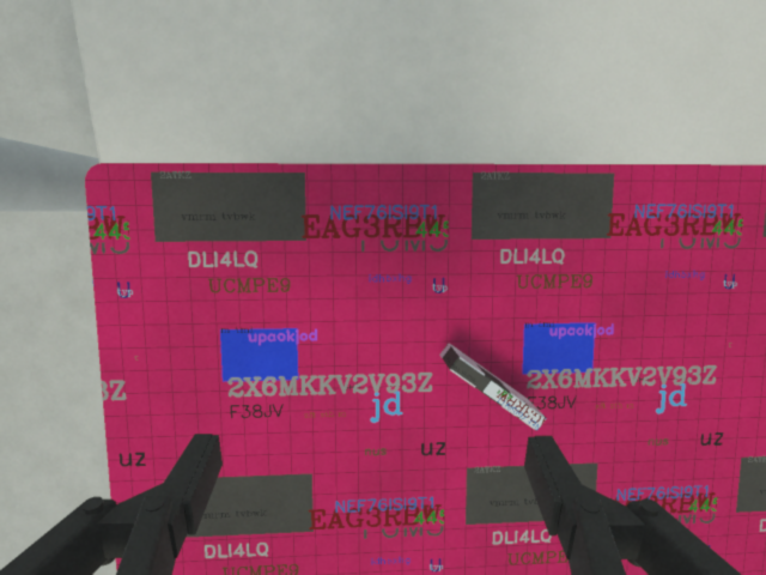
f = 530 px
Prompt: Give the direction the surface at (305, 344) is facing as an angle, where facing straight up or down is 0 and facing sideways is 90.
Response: Around 0°

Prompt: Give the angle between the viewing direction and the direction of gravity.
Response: Around 9°

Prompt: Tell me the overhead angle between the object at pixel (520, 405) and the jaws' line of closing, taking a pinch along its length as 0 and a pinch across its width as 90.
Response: Around 35°

